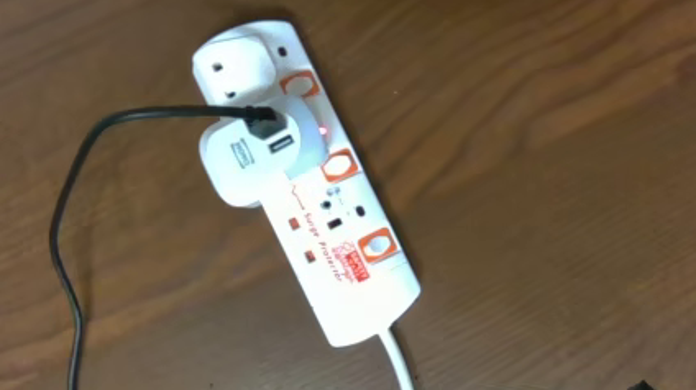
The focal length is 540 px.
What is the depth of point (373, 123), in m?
0.344
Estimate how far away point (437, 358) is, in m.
0.344
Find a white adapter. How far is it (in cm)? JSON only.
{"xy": [289, 169], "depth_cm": 29.1}
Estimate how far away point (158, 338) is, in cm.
36.0
